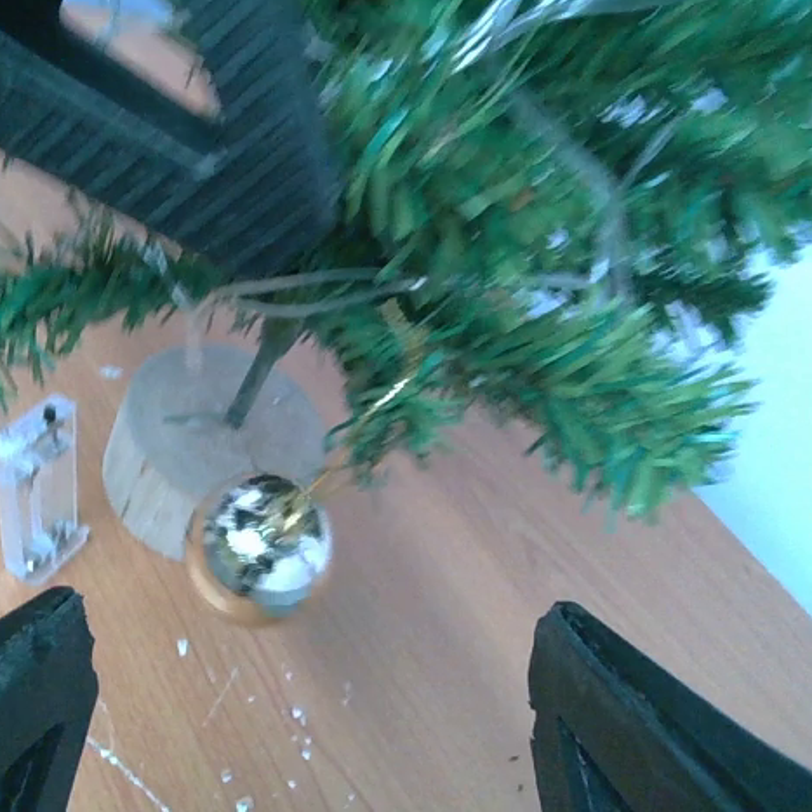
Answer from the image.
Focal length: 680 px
The approach-axis offset between the TCP and the small metallic bell seen at [259, 534] is 5.2cm.
With respect to the fingers, the small metallic bell seen at [259, 534] is located on the left.
